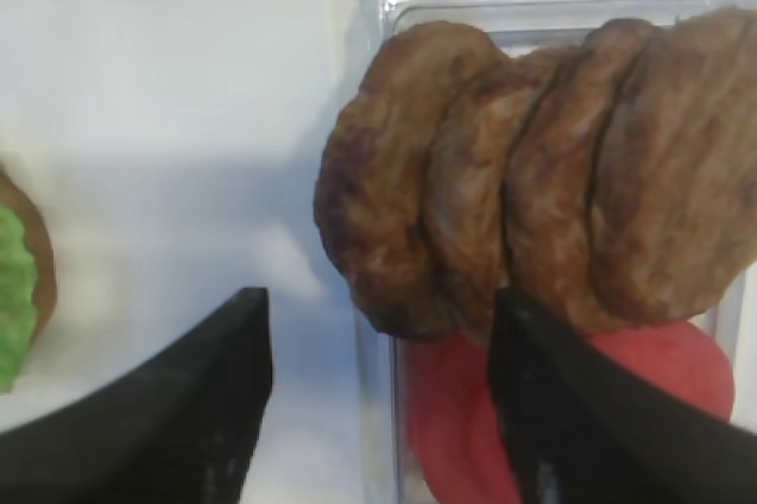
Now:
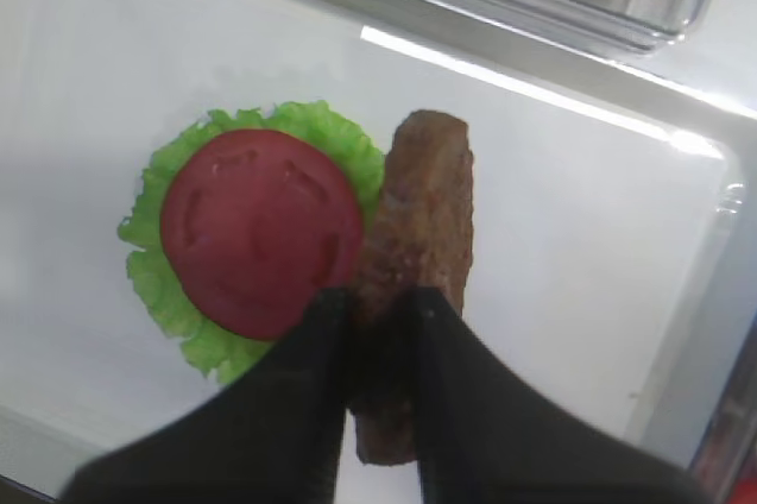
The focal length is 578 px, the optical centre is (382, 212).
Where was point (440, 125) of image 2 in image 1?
moved
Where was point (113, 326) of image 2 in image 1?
out of view
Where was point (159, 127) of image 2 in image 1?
out of view
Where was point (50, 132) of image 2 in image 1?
out of view
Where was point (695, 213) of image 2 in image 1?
[329, 54]
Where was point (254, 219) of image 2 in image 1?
out of view
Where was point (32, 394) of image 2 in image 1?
out of view
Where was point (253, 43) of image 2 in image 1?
out of view
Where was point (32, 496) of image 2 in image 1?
out of view
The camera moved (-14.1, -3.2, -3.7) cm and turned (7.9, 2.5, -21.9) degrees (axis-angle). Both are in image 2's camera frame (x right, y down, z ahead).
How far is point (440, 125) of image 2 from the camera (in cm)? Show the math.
In image 1: it moved, so can't triangulate
Estimated depth ≈ 13.5 cm
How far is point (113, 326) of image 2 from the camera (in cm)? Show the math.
In image 1: out of view, so can't triangulate
Estimated depth ≈ 27.0 cm
